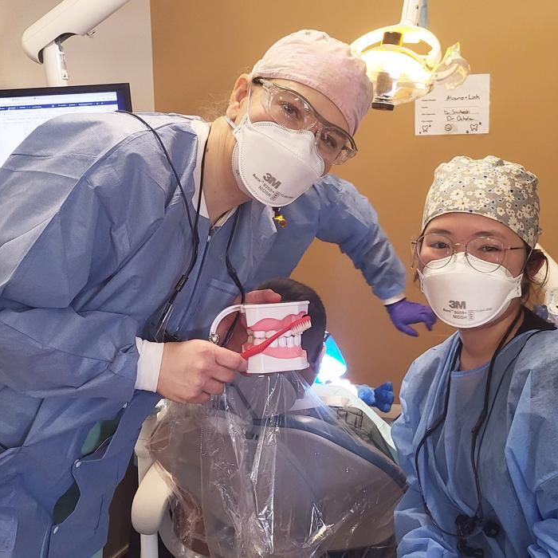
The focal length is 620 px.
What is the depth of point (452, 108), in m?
1.898
